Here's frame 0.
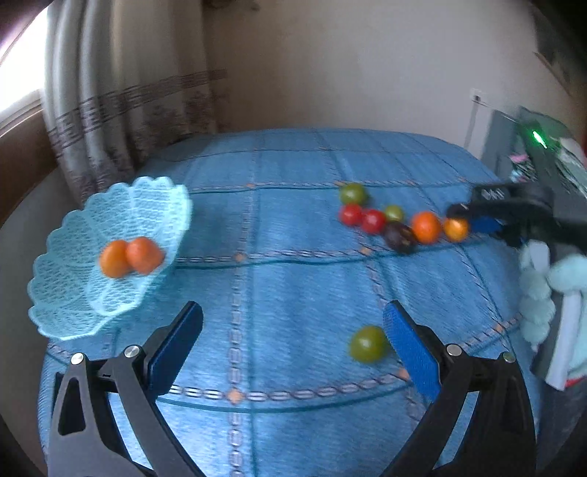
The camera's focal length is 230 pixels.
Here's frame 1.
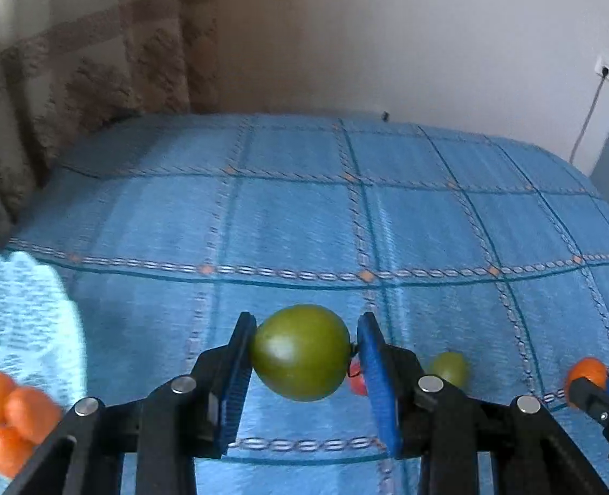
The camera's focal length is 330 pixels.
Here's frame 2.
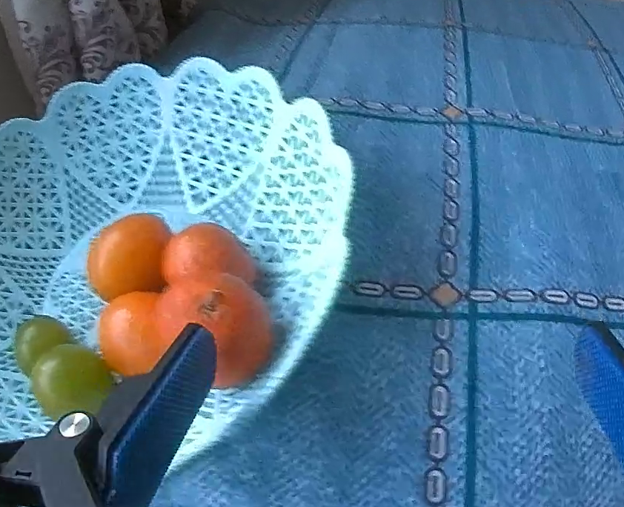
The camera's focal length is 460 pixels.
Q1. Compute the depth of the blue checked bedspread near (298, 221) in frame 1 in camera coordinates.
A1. 0.296 metres

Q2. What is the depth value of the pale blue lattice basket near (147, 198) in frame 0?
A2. 0.234 metres

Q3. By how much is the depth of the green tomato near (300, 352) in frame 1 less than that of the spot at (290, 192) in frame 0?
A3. 0.192 metres

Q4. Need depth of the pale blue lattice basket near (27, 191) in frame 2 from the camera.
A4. 0.218 metres

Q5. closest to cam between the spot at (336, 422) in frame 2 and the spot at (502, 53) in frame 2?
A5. the spot at (336, 422) in frame 2

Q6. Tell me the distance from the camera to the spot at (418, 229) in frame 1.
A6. 0.303 metres

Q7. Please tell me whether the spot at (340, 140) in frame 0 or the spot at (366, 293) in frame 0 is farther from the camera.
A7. the spot at (340, 140) in frame 0

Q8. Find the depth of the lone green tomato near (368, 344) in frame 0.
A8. 0.134 metres

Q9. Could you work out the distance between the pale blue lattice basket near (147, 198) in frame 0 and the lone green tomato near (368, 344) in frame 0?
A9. 0.277 metres

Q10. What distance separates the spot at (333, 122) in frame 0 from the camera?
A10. 1.059 metres

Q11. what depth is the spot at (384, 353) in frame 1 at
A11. 0.090 metres

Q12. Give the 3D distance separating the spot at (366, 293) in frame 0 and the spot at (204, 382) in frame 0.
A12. 0.152 metres

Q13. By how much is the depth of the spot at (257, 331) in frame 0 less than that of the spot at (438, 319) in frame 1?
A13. 0.078 metres

